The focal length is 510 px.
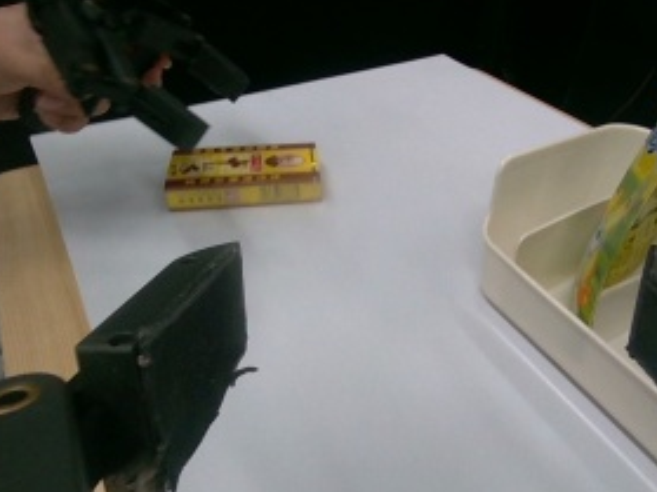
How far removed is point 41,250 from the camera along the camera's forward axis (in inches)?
16.02

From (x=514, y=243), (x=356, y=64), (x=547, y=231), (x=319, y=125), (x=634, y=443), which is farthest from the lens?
(x=356, y=64)

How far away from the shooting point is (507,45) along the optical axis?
1.553 meters

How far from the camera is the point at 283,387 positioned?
0.287 metres

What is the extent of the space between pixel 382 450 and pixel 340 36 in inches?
48.71

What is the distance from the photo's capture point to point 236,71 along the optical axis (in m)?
0.398

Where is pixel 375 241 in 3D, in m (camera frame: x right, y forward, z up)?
(0.036, 0.382, 0.004)

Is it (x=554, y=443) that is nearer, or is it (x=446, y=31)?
(x=554, y=443)

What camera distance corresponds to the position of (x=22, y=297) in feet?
1.222

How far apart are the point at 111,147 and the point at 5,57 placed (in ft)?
0.605

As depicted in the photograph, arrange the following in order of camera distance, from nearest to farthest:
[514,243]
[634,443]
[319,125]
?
[634,443] < [514,243] < [319,125]

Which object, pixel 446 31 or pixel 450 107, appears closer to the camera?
pixel 450 107

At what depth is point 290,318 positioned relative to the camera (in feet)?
1.069

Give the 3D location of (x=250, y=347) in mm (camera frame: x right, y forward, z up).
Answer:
(-45, 310, -60)

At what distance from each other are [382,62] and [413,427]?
4.412ft

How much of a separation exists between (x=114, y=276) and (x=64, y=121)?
10.4cm

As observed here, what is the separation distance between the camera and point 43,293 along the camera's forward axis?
0.372 metres

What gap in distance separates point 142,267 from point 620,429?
315mm

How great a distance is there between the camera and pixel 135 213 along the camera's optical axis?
1.366 feet

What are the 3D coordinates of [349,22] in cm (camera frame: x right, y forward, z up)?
(5.7, 130.8, 57.0)

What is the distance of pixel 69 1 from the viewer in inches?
11.64

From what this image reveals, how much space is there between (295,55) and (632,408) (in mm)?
1184
